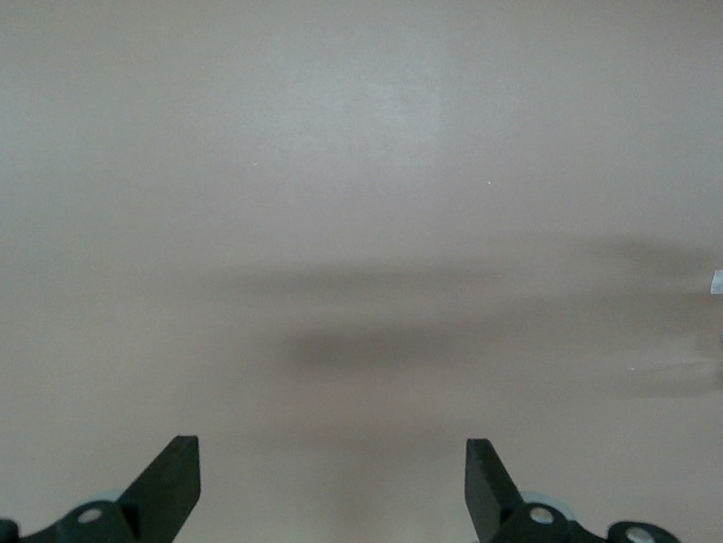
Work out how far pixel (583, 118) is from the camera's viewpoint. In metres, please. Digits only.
0.521
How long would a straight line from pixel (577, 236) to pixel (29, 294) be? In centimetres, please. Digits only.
67.9
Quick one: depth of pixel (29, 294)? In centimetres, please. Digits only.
56.1
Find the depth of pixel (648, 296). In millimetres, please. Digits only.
562
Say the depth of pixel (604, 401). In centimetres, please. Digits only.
58.9
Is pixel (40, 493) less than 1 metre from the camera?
Yes.
